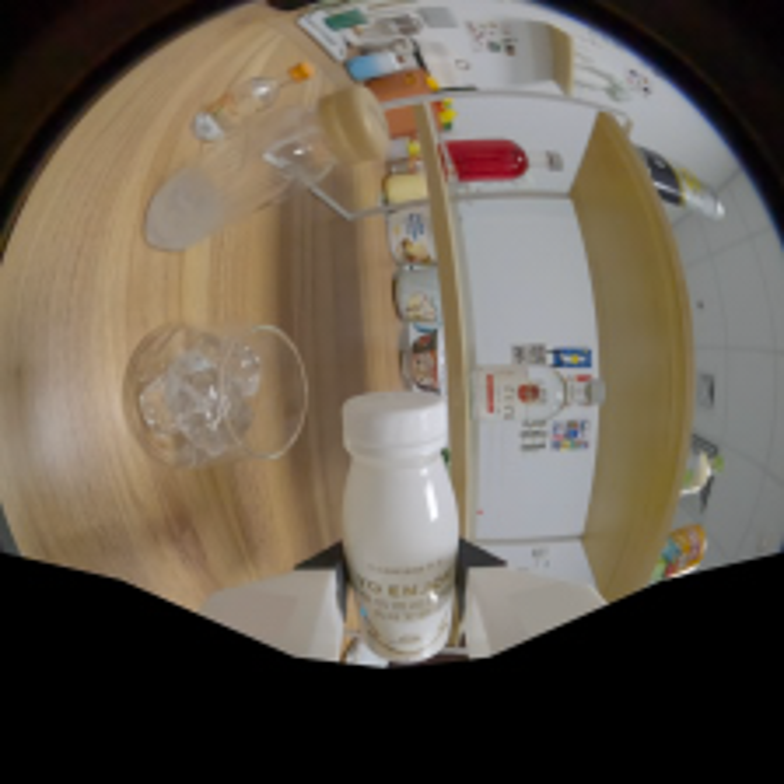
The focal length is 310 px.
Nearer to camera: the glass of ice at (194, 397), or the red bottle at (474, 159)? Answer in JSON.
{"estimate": "glass of ice"}
